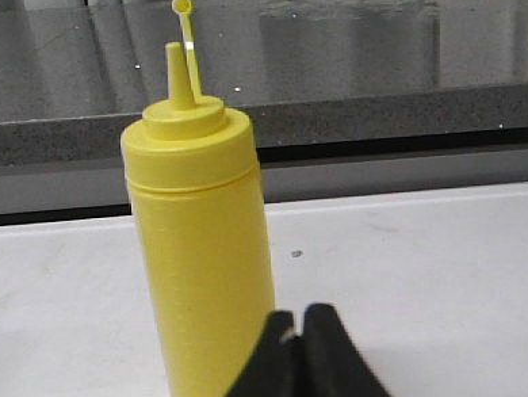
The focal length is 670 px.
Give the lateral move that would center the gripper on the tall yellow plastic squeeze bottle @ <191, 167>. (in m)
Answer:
To be in line with the tall yellow plastic squeeze bottle @ <191, 167>, the fingertips should slide 0.051 m left.
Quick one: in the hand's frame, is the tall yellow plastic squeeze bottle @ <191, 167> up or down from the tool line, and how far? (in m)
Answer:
For the arm to point straight at the tall yellow plastic squeeze bottle @ <191, 167>, its up/down shift in the gripper's own frame is 0.027 m down.
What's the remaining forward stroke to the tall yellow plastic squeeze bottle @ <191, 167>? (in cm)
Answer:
In the gripper's forward direction, the gap from the tips to the tall yellow plastic squeeze bottle @ <191, 167> measures 17.3 cm.
